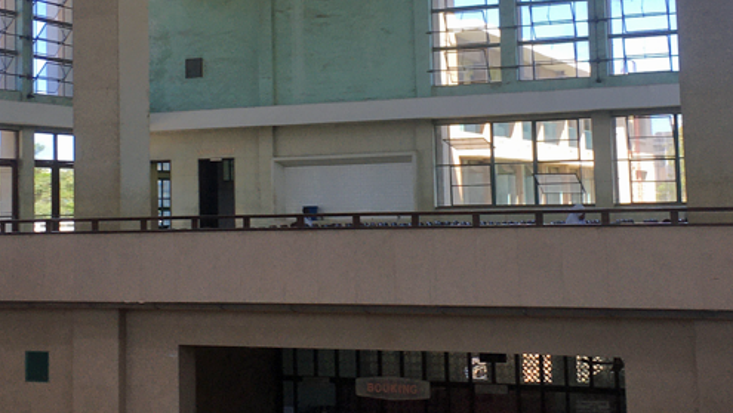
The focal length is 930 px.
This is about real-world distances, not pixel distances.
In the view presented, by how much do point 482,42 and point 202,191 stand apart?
8050mm

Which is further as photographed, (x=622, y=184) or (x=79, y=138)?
(x=622, y=184)

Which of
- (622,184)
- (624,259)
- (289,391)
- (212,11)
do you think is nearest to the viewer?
(624,259)

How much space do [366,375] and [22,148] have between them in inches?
465

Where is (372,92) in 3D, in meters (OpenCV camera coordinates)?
(0.15, -2.79, 22.64)

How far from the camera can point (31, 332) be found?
522 inches

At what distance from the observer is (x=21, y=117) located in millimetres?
22645

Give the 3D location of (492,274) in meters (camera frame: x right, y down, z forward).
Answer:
(1.46, 0.78, 10.70)

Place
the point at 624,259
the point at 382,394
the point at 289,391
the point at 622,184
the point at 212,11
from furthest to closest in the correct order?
the point at 212,11 → the point at 622,184 → the point at 289,391 → the point at 382,394 → the point at 624,259

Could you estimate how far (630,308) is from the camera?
10.2m

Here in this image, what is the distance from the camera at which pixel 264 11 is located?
77.7ft

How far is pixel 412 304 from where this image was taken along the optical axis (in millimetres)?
11033

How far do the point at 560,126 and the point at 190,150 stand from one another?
9.48 m

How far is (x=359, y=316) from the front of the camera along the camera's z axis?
11.6 m

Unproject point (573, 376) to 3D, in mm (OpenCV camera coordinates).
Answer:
(3326, 2727, 14844)

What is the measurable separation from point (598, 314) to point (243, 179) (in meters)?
14.4

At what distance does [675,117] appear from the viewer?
2004cm

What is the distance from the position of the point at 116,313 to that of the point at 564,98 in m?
11.4

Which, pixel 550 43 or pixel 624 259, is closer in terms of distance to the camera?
pixel 624 259

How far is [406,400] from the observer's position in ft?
52.0

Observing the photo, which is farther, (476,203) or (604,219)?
(476,203)

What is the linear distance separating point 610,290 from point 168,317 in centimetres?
592

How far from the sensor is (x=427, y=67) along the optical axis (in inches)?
873
